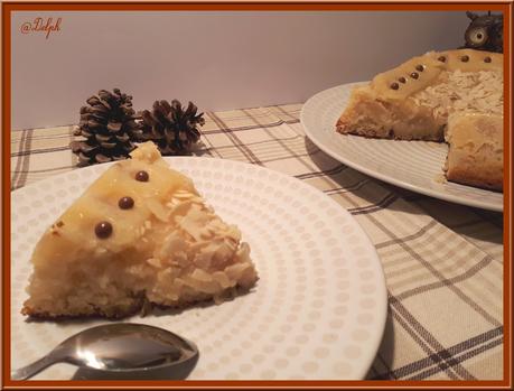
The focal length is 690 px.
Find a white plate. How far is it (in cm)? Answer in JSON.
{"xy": [263, 322], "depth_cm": 31.5}
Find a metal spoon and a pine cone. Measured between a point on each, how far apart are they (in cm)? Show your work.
Metal spoon: pixel (119, 352), depth ≈ 30.1 cm
Pine cone: pixel (106, 129), depth ≈ 49.0 cm
Gap across the image ≈ 12.4 cm
Depth gap = 49.0 - 30.1 = 18.9 cm
Distance = √(gap across the image² + depth gap²) = √(12.4² + 18.9²) = 22.6 cm
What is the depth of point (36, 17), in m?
0.53
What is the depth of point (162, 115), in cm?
50.6
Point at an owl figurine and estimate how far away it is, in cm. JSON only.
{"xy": [485, 33], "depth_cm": 63.3}
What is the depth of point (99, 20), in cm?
54.1
